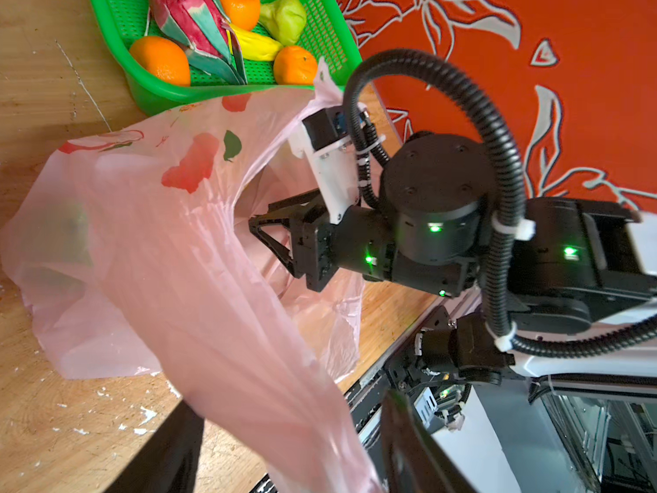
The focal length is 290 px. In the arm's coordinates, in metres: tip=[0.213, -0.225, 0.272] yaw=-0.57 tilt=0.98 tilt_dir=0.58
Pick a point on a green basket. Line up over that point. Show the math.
Green basket: pixel (159, 99)
Spot straight below the gripper: (156, 382)
Error right in the picture ~ -0.050 m
Error up in the picture ~ 0.261 m
Picture right, in the arm's axes = (cos(yaw), sin(yaw)) = (cos(-0.57), sin(-0.57)) = (0.842, -0.540)
Picture up, in the arm's axes = (-sin(yaw), cos(yaw)) = (0.540, 0.842)
Move = error right * picture right + error up * picture up = -0.050 * (0.842, -0.540) + 0.261 * (0.540, 0.842) = (0.099, 0.247) m
Target = tip + move = (0.213, -0.225) + (0.099, 0.247) = (0.312, 0.022) m
Distance to move = sqrt(0.099**2 + 0.247**2) = 0.266 m
Lined up before the move (within 0.02 m)? 0.266 >= 0.02, so no
